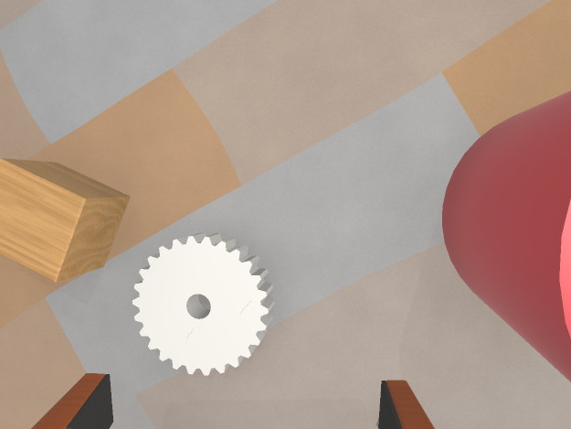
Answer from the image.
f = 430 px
Question: How far is the gear located at (184, 310) from the block located at (54, 218)?
1) 0.060 meters 2) 0.110 meters
Answer: 1

Question: is the block located at (54, 218) further away than 0.07 meters from cam
1) Yes 2) No
Answer: 1

Question: Going by depth from the camera, is the spot at pixel (1, 369) the nearer one relative to the gear located at (184, 310)?
1) Yes 2) No
Answer: 2

Question: i need the depth for the spot at pixel (288, 193)
1) 0.295 meters 2) 0.179 meters
Answer: 2

